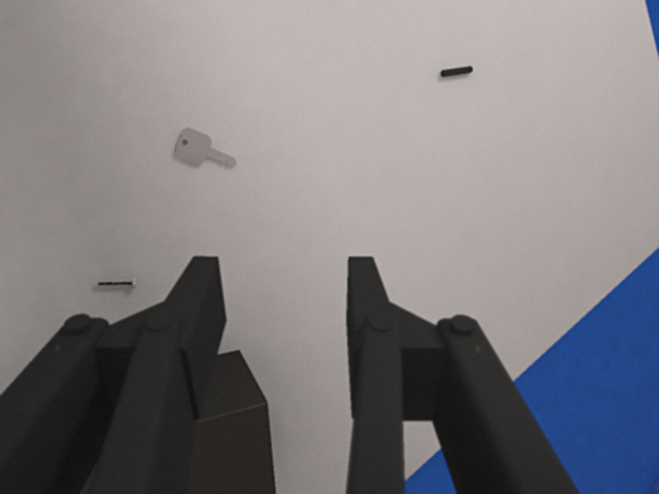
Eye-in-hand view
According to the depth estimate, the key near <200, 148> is 35 centimeters from the camera.
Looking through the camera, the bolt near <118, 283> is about 35 centimeters away.
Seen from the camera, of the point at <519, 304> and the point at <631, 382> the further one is the point at <631, 382>.
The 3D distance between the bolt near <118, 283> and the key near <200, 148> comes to 11 centimeters.
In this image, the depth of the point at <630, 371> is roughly 163 centimeters.
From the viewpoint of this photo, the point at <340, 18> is 37 centimeters away.
